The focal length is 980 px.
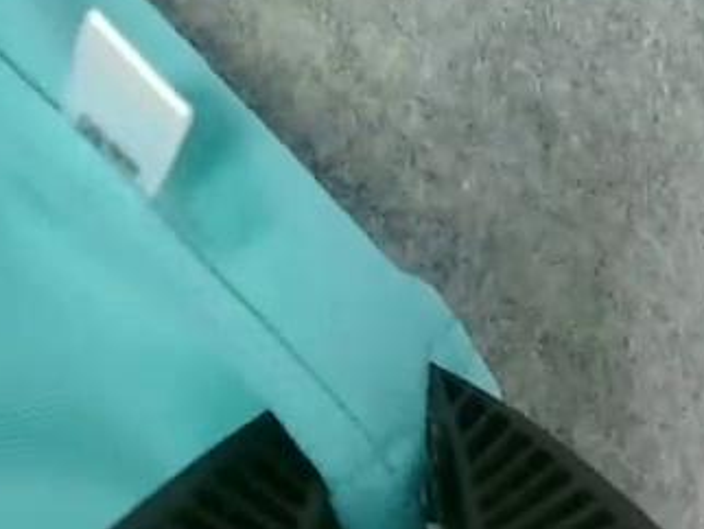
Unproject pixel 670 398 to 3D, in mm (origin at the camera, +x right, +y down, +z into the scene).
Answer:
(76, 33, 232)

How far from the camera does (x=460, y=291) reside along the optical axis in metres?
0.210

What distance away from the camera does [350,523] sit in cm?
11.9

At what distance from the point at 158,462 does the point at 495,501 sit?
6.9cm

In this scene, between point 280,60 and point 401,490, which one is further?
point 280,60

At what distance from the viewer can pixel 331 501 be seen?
0.379 feet

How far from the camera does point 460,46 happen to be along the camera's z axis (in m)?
0.211

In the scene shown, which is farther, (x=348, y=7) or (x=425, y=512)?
(x=348, y=7)

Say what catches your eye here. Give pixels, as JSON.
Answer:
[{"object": "small white tag", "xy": [130, 108]}]

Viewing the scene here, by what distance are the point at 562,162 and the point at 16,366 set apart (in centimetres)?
12.3

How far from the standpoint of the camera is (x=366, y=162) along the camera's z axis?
0.201 metres

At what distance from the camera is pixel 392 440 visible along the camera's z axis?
120 mm

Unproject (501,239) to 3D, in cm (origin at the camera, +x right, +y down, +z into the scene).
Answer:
(3.3, -0.5, 21.4)

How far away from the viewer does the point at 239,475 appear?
110 millimetres

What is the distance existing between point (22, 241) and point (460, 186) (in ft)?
0.299

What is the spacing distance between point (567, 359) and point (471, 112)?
60 mm

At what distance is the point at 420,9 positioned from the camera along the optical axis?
20.7cm

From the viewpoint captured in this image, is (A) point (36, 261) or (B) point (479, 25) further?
(B) point (479, 25)
